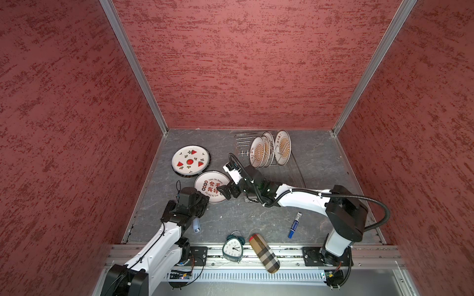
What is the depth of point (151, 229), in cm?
82.5
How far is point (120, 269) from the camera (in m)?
0.42
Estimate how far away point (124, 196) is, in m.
0.85
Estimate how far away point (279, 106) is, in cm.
113.4
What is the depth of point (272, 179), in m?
0.97
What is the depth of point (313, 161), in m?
1.09
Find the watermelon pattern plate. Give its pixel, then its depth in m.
(189, 160), 1.042 m
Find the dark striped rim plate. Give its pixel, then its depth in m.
(189, 160), 1.039 m
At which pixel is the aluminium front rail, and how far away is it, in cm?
(291, 257), 76.7 cm
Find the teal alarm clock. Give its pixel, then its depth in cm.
(232, 247), 73.6 cm
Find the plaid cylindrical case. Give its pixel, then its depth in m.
(272, 265), 0.704 m
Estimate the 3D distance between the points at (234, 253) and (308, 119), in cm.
92.8
